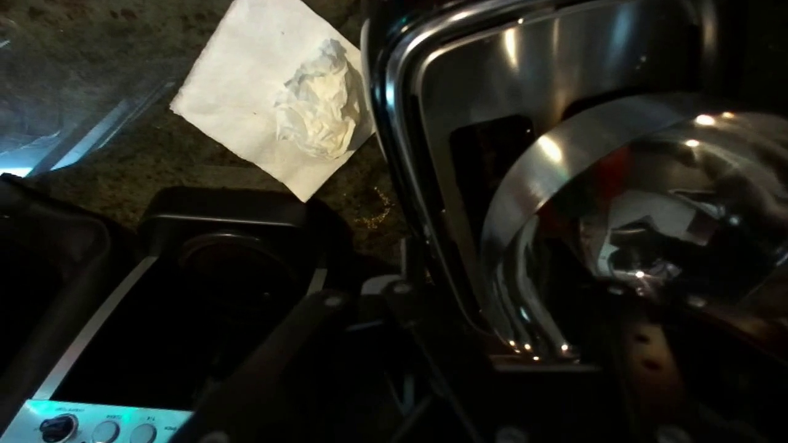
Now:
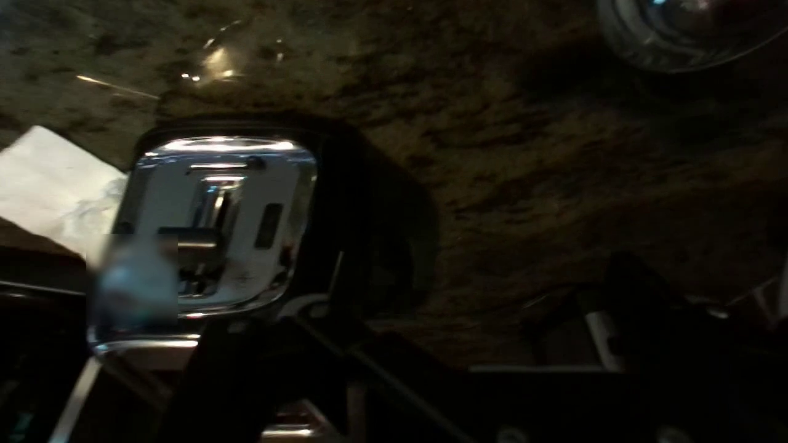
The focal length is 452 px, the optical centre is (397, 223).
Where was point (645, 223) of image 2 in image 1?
out of view
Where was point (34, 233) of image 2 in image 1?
[239, 156]
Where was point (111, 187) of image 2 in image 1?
[326, 46]
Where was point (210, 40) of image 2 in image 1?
out of view
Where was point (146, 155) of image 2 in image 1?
out of view
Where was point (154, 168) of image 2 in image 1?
out of view
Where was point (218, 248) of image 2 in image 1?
out of view
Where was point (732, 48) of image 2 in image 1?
out of view
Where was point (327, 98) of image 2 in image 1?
out of view
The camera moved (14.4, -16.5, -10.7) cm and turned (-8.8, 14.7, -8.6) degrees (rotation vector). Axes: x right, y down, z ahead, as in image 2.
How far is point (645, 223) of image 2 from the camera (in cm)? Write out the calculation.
In image 1: out of view, so can't triangulate
Depth by eye ≈ 47.4 cm
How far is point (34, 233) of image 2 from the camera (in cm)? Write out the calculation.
In image 1: (239, 156)
Lens distortion: small
Corrected for the turn = (239, 156) rotated by (8.8, -14.7, 8.6) degrees = (103, 31)
Parallax in y = 31 - 233 = -202 px
Pixels from centre = 31 - 223 = -192 px
Depth = (focal length × move down - pixels from centre × move ahead) / parallax = (452 × (-16.5) - (-192) × (-10.7)) / (-202) = (-7458 - 2054.4) / (-202) = -9512.4 / (-202) = 47.1 cm
